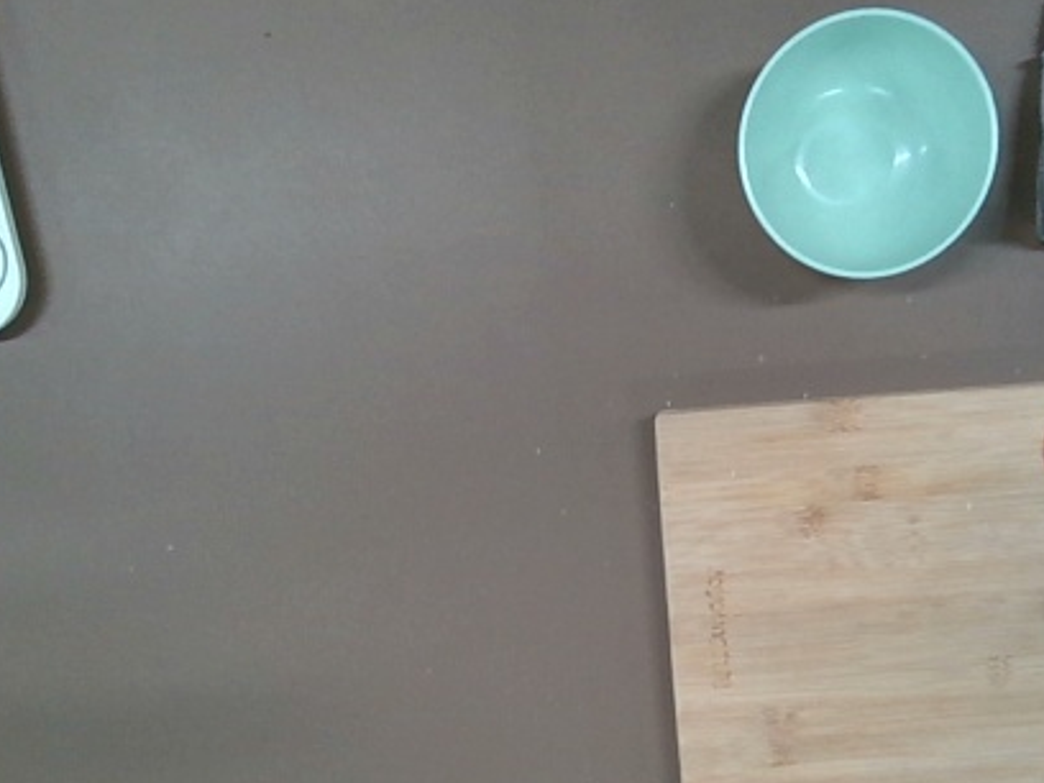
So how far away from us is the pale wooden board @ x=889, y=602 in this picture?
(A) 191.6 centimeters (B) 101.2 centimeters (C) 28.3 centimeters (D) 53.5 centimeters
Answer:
(D) 53.5 centimeters
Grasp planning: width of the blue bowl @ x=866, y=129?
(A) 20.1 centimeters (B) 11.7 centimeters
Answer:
(B) 11.7 centimeters
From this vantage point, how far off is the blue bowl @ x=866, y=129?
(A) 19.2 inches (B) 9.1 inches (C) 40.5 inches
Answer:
(A) 19.2 inches
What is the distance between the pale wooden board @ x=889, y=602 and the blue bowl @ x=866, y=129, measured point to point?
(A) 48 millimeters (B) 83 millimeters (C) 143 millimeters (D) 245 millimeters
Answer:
(D) 245 millimeters
